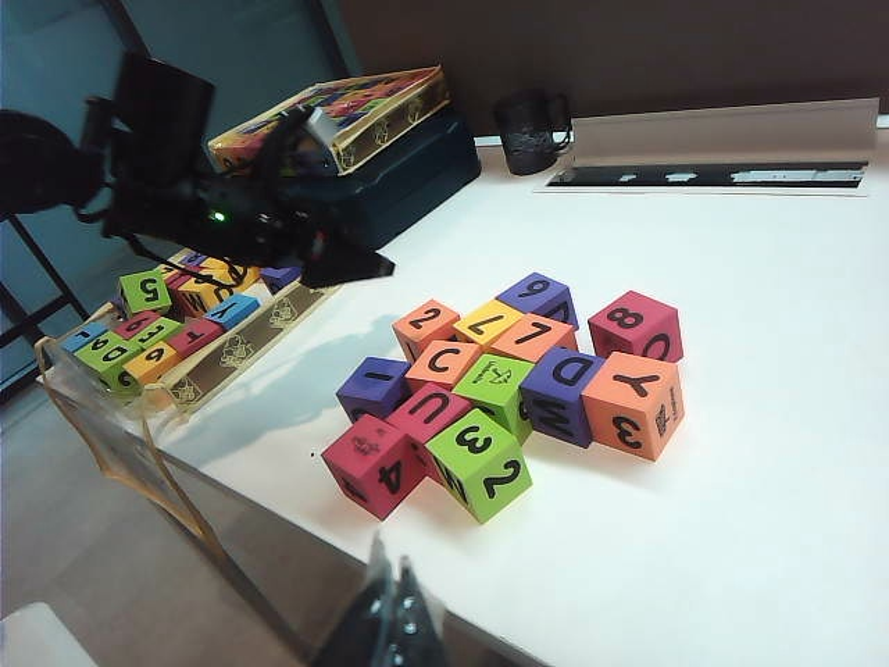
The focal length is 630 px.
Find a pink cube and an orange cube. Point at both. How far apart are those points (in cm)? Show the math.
Pink cube: at (371, 462), depth: about 46.7 cm
Orange cube: at (634, 396), depth: about 43.8 cm
Difference across the image: about 19.3 cm
Depth difference = 46.7 - 43.8 = 2.9 cm
Total distance = sqrt(difference across the image^2 + depth difference^2) = sqrt(19.3^2 + 2.9^2) = 19.5 cm
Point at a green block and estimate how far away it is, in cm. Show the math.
Pixel: (477, 455)
Opposite edges: (451, 425), (510, 500)
Span in pixels = sqrt((510 - 451)^2 + (500 - 425)^2) = 95 px
Physical span: about 6.9 cm
Distance = focal length * physical span / span in pixels = 630 * 6.9 / 95 = 45.8 cm
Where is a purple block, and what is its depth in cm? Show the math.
Pixel: (553, 385)
Opposite edges: (551, 435), (566, 349)
Span in pixels = sqrt((566 - 551)^2 + (435 - 349)^2) = 87 px
Physical span: about 6.8 cm
Distance = focal length * physical span / span in pixels = 630 * 6.8 / 87 = 49.2 cm
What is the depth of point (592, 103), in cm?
88.6
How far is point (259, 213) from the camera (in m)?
0.46
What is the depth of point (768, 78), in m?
0.74
